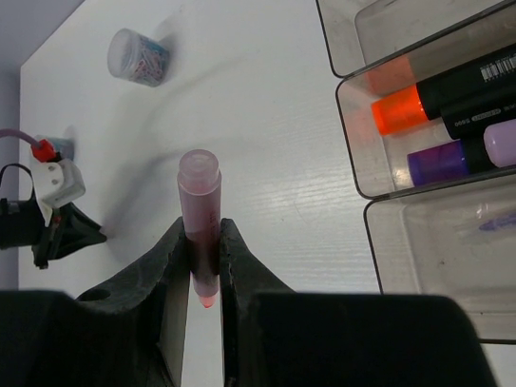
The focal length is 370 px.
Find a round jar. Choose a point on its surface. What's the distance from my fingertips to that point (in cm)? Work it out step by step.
Where the fingertips would meet: at (206, 225), depth: about 14.9 cm
Round jar: at (139, 55), depth: about 43.3 cm
Forward = object depth - fingertip depth = 43.3 - 14.9 = 28.4 cm
Right of the fingertips: about -8.8 cm
Down from the fingertips: about -16.2 cm
Distance = sqrt(forward^2 + right^2 + down^2) = sqrt(28.4^2 + (-8.8)^2 + (-16.2)^2) = 33.9 cm
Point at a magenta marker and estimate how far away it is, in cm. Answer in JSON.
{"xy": [199, 181], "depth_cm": 9.7}
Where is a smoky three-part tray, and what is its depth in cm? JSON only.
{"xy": [327, 24], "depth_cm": 24.9}
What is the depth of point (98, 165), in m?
0.57
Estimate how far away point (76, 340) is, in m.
0.04
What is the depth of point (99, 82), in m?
0.59
